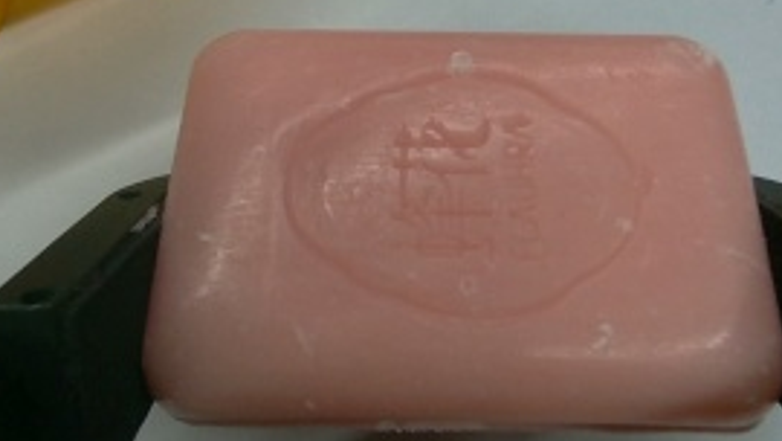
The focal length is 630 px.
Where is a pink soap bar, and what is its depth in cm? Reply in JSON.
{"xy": [464, 250], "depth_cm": 6.8}
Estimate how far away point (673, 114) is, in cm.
7.5
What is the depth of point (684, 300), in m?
0.07
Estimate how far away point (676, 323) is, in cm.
6.6
